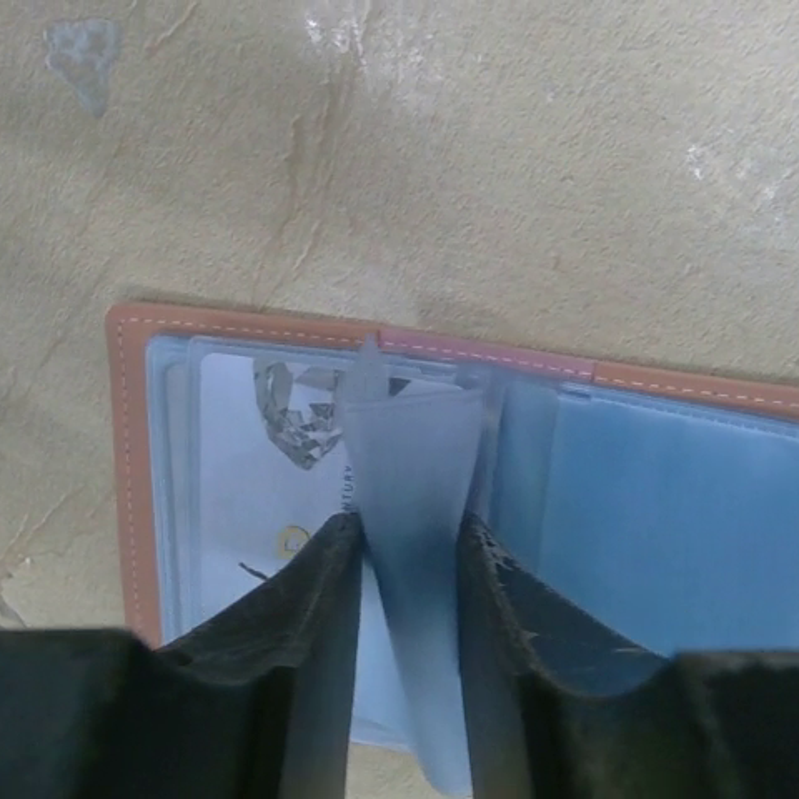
- Would pulling the pale credit card located at x=248, y=483 to the left bring it closer to the centre of the photo?
- No.
- If a box is put right beside the upright pale blue inner leaf located at x=415, y=450 on its left-hand side in the picture, is it horizontally closer to the pale credit card located at x=248, y=483 than the upright pale blue inner leaf located at x=415, y=450 is?
- Yes.
